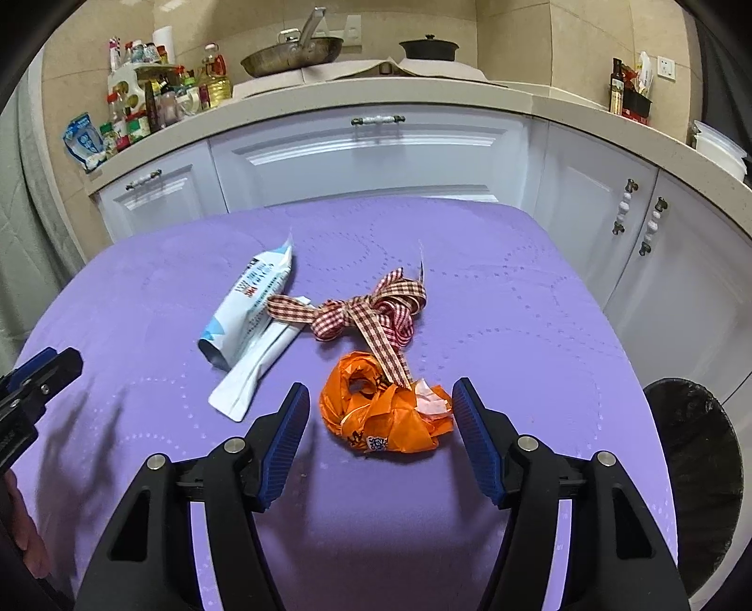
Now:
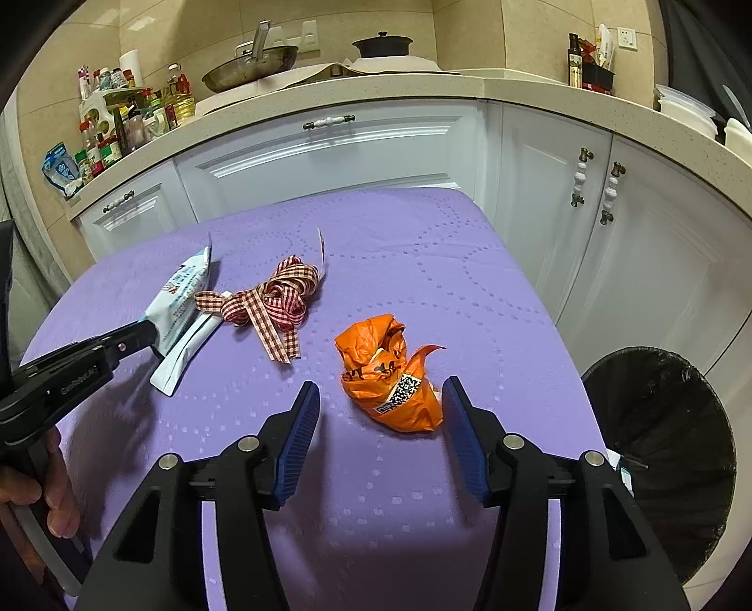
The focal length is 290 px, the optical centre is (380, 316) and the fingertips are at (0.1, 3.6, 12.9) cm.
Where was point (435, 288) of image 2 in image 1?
[534, 317]
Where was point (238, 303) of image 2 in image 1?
[335, 317]
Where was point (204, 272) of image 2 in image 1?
[286, 275]
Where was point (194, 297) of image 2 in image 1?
[268, 302]
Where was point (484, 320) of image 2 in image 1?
[580, 354]
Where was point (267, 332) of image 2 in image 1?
[385, 353]
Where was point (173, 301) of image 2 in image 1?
[251, 307]
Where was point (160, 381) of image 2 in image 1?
[225, 403]
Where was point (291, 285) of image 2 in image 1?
[404, 303]
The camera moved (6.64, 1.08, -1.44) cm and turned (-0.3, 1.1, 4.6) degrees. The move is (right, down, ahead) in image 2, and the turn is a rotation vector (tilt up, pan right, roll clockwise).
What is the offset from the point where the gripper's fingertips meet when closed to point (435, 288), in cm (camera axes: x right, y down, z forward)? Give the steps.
Match in image 1: (534, 317)
Lens distortion: too large to triangulate
Depth by eye ≈ 20.1 cm
Right of the camera = (x − centre x) × depth ÷ focal length = (435 − 380) × 20.1 ÷ 290 = 3.8 cm
Down from the camera = (y − centre y) × depth ÷ focal length = (288 − 316) × 20.1 ÷ 290 = -1.9 cm
Offset = (right, down, depth) − fingertips = (3.8, -1.9, 20.1) − (0.1, 3.6, 12.9) = (3.7, -5.5, 7.2) cm
If I closed now, would that point be between the fingertips? no
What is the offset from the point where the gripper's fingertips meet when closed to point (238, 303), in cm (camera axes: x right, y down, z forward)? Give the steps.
Match in image 1: (335, 317)
Lens distortion: too large to triangulate
Depth by eye ≈ 17.5 cm
Right of the camera ≈ -9.3 cm
Down from the camera ≈ -0.9 cm
Offset = (right, down, depth) − fingertips = (-9.3, -0.9, 17.5) − (0.1, 3.6, 12.9) = (-9.4, -4.5, 4.6) cm
If I closed now, would that point be between the fingertips? no
